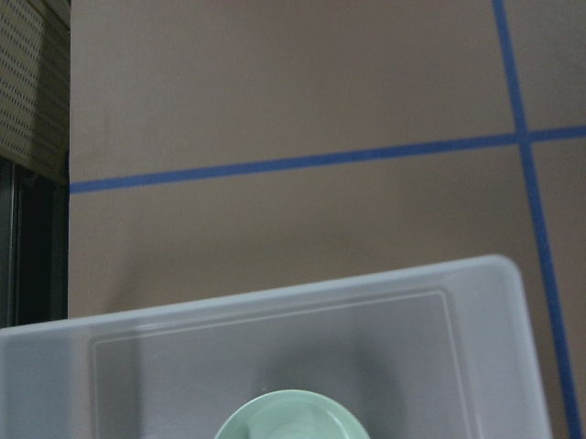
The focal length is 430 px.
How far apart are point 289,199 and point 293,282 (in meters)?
0.07

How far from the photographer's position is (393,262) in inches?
13.75

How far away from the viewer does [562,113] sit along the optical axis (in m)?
0.36

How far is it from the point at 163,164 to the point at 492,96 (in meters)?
0.29

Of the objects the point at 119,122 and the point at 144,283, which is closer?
the point at 144,283

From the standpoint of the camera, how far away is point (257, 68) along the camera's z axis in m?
0.39

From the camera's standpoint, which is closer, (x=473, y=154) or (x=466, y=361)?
(x=466, y=361)

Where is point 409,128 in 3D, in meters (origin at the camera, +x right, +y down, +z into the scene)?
(0.101, -0.081, 0.369)

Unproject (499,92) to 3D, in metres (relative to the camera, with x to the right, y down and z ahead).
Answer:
(0.179, -0.112, 0.370)

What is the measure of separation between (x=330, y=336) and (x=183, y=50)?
0.29m

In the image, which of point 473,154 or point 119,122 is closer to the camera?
point 473,154

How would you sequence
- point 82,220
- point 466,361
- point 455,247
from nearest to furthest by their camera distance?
point 466,361
point 455,247
point 82,220

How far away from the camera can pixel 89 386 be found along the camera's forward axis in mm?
344

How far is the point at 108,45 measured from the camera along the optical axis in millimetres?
400

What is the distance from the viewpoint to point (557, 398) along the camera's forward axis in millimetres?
323

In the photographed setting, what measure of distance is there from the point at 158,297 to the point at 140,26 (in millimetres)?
255

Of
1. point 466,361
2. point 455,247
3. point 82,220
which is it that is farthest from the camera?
point 82,220

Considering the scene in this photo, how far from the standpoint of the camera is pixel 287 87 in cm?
38.3

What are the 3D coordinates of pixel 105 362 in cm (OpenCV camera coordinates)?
(-15.3, 11.5, 34.7)

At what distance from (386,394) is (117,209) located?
0.888ft

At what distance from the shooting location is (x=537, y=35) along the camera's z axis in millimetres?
376

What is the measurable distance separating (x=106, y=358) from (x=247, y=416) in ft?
0.41

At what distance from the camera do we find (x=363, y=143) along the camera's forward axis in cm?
36.9
